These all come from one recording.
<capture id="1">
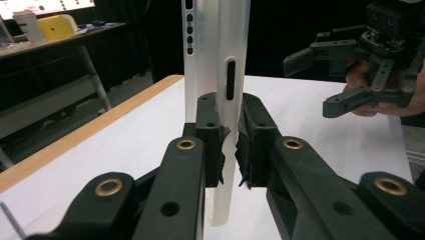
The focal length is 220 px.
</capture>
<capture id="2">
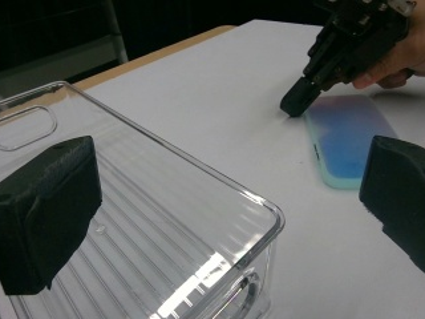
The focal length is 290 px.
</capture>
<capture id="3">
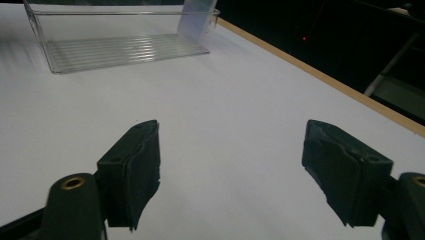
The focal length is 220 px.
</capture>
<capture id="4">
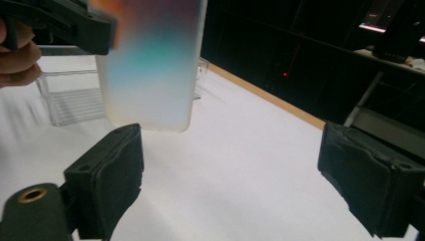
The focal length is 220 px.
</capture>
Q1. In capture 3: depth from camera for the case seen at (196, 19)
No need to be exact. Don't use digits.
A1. three hundred seventy-seven millimetres

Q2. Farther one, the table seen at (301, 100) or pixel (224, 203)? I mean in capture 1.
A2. the table seen at (301, 100)

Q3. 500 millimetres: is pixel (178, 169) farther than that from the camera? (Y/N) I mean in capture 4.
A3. N

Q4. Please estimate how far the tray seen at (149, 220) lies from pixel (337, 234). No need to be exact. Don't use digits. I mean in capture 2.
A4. one hundred thirty-seven millimetres

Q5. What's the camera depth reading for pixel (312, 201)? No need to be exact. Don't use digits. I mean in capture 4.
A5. two hundred sixty-two millimetres

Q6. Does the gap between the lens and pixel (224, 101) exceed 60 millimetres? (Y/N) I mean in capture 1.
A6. Y

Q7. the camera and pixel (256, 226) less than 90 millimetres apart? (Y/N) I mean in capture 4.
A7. N

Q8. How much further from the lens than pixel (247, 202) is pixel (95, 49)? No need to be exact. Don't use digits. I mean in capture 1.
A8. one thousand eight hundred twenty-three millimetres

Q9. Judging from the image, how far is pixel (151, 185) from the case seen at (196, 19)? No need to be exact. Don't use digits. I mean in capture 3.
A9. three hundred fifty-four millimetres

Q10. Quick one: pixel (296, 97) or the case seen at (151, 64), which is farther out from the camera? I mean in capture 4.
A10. pixel (296, 97)

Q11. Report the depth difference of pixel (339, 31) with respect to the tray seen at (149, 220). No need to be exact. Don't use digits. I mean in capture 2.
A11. sixty-one millimetres

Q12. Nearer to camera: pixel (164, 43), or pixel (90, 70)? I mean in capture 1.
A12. pixel (164, 43)

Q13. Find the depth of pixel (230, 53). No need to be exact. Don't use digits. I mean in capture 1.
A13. eighty-four millimetres

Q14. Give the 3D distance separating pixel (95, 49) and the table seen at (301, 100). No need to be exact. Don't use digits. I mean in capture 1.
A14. two thousand one hundred eighty-six millimetres

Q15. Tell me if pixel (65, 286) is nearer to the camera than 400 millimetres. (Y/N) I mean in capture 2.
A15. Y

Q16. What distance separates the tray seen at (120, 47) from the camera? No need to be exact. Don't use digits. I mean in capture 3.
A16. three hundred forty-eight millimetres

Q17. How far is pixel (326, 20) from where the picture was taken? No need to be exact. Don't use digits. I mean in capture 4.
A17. one thousand six hundred five millimetres

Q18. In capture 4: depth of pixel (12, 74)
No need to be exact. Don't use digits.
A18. one hundred eighty-eight millimetres

